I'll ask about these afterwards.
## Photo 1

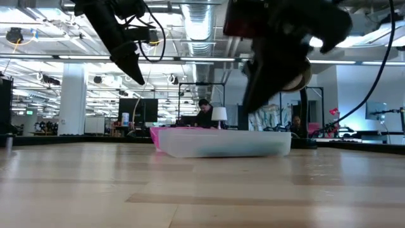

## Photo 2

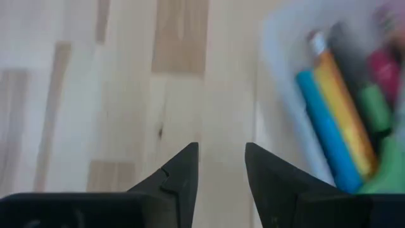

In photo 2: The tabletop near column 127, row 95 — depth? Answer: about 173 mm
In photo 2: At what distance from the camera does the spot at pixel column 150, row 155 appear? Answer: about 166 mm
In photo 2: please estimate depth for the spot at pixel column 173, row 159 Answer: about 83 mm
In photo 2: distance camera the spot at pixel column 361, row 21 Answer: about 176 mm
